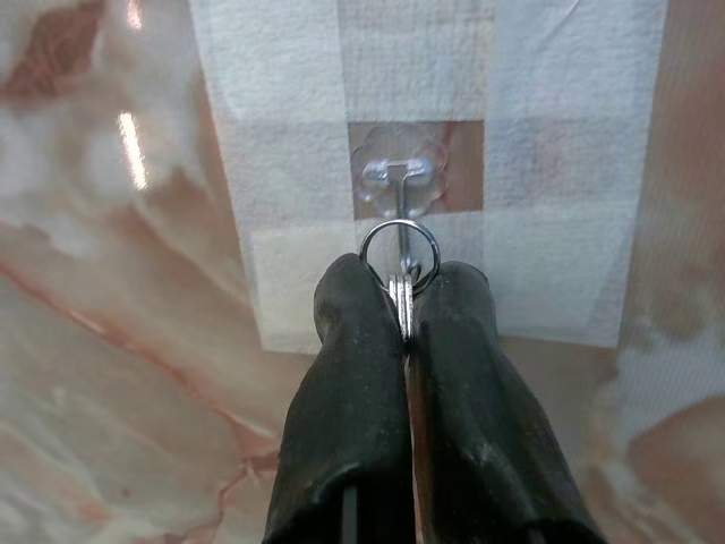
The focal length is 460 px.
Tell me how far into the scene the keys at (401, 298) sits, measured from the camera. Tell me briefly.
The distance between the lens and the keys at (401, 298) is 11.4 cm.
Give me the depth of pixel (521, 240). Tell me briefly.
Pixel (521, 240) is at a depth of 11.1 cm.
quick check: pixel (45, 281) or pixel (465, 68) closer to cam? Tell me briefly.
Weighing pixel (45, 281) against pixel (465, 68) for camera distance, the nearer is pixel (465, 68).
How far into the scene is pixel (382, 248), counting from the camera? Tell me briefly.
The camera sees pixel (382, 248) at a depth of 11.8 cm.
Given pixel (211, 507) and pixel (576, 181), return the one closer to the camera. Tell me briefly.
For pixel (211, 507) versus pixel (576, 181), closer to the camera is pixel (576, 181).
In this picture, how far from the camera is pixel (65, 58)? Tell me briefly.
From the lens, pixel (65, 58) is about 11.2 cm away.
